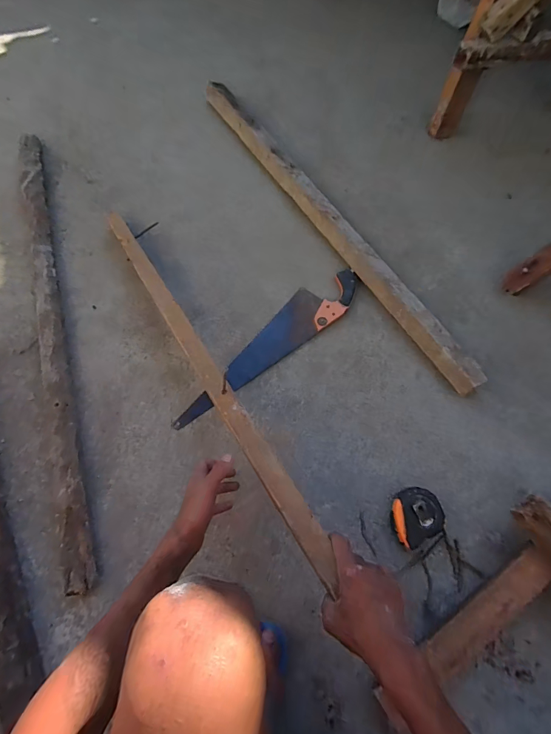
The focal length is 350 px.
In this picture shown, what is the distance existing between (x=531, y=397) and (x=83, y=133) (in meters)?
1.38

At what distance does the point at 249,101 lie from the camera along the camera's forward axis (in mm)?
1131

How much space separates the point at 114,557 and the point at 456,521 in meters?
0.58

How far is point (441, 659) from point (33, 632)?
593mm

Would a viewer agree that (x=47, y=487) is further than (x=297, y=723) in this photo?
Yes

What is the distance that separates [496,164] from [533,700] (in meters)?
1.20

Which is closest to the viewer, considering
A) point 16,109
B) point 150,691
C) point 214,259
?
point 150,691

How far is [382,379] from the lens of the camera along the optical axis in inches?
28.06

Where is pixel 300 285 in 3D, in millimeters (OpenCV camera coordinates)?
(56, -187, 812)

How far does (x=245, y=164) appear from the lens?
0.96 m

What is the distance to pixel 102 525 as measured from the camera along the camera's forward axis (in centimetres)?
59.5

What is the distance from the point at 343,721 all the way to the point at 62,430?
626 mm

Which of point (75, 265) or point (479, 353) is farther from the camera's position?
point (75, 265)

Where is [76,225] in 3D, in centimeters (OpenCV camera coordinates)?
(-50.1, -35.5, 89.1)

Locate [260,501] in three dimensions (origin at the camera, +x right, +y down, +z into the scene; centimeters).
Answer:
(-2.7, 23.4, 61.2)

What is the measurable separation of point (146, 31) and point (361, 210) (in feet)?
3.88

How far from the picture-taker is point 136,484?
62.6 cm

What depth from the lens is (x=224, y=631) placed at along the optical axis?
0.765 feet

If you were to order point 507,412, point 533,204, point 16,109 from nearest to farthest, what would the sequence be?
1. point 507,412
2. point 533,204
3. point 16,109

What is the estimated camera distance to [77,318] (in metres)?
0.79

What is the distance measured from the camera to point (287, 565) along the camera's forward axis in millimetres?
581

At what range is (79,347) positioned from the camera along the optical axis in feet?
2.36

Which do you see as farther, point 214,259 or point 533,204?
point 533,204
